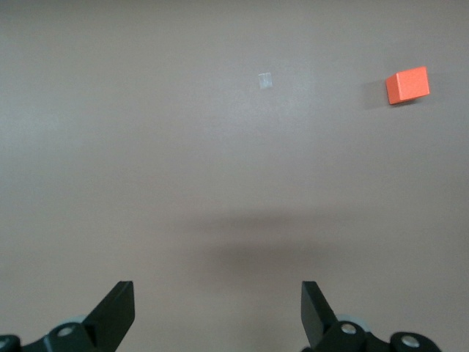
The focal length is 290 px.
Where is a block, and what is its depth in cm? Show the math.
Pixel: (407, 84)
Edges: (404, 70), (411, 99)
Size in pixels = √((411 − 404)² + (99 − 70)²) = 30 px
Physical size ≈ 5.2 cm
Distance from the camera = focal length × physical size / size in pixels = 290 × 5.2 / 30 = 50.3 cm
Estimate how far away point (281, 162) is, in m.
0.573
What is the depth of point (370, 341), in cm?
10.1
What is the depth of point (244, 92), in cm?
56.6
